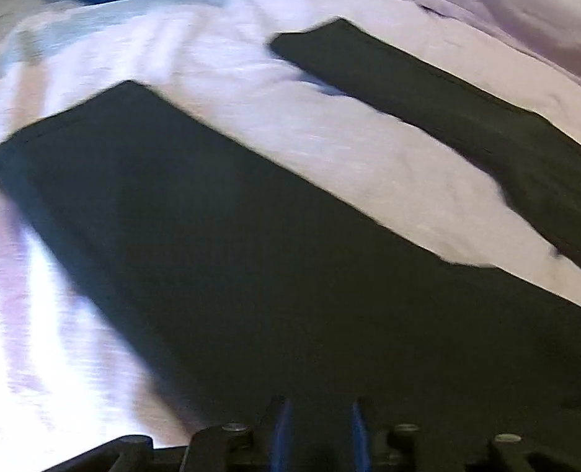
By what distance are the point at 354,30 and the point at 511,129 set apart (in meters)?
0.214

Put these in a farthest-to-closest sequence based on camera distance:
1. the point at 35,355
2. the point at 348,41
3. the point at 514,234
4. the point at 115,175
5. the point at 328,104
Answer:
the point at 348,41 > the point at 328,104 > the point at 514,234 > the point at 115,175 > the point at 35,355

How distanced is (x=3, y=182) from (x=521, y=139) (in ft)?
1.419

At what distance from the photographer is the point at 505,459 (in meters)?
0.074

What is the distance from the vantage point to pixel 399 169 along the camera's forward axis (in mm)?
338

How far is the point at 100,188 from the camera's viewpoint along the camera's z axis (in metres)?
0.250

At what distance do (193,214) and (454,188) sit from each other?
198mm

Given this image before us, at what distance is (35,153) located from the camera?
262 millimetres

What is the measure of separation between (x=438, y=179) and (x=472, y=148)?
65mm

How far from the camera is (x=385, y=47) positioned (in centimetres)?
48.8

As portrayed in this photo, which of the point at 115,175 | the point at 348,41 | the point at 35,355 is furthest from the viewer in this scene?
the point at 348,41

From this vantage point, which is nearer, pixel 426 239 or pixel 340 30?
pixel 426 239

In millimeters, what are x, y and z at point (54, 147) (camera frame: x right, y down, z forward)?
(-150, -60, 268)

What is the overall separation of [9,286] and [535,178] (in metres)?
0.399

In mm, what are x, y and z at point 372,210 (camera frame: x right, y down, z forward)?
(53, -17, 300)

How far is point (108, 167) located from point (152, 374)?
13.2cm

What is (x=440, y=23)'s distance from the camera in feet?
1.873

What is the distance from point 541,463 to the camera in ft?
0.243

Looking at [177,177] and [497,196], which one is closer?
[177,177]

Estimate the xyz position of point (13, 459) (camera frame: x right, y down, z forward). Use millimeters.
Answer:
(-146, 108, 188)

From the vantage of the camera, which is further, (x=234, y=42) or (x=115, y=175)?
(x=234, y=42)

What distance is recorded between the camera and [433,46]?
0.521 metres

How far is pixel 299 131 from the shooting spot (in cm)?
34.9
